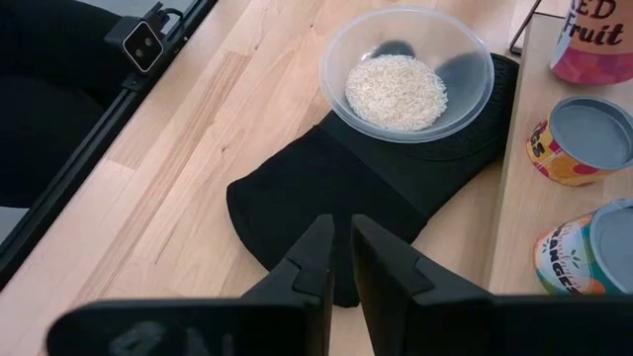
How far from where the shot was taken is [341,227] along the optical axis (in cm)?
27.7

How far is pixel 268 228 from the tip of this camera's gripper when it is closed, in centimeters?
17.3

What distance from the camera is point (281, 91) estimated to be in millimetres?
369

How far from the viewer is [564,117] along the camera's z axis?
249 millimetres

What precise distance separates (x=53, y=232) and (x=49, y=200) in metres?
0.04

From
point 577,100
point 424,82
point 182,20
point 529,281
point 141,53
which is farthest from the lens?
point 182,20

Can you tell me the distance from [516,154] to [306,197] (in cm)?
18.4

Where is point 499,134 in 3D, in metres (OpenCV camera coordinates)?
(0.183, -0.042, 0.315)

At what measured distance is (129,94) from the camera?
37.8cm

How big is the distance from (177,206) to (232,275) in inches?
3.62

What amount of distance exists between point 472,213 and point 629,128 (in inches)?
5.06

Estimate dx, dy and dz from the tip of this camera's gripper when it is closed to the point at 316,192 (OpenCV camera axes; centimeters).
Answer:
(-0.9, -0.5, 18.5)

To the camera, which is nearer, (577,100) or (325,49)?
(577,100)

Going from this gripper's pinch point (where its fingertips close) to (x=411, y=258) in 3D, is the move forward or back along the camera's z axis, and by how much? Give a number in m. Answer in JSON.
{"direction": "back", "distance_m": 0.037}

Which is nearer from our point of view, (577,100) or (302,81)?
(577,100)

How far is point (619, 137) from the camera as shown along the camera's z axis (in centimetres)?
24.1

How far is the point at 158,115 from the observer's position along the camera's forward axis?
0.37m

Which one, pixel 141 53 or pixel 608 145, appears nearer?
pixel 608 145

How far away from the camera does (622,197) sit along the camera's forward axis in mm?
251

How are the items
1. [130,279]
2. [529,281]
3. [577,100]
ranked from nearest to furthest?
[529,281] → [577,100] → [130,279]

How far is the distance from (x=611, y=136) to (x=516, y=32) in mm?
207

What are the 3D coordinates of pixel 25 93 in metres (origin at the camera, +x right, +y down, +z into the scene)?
(-0.480, -0.139, 0.526)

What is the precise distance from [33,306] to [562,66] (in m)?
0.52

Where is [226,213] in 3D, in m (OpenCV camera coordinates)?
(-0.085, 0.035, 0.310)

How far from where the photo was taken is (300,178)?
30.2 centimetres

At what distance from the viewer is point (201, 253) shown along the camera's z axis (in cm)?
29.5

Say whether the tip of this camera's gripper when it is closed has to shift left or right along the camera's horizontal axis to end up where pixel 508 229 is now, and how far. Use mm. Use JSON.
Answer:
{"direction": "right", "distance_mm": 138}
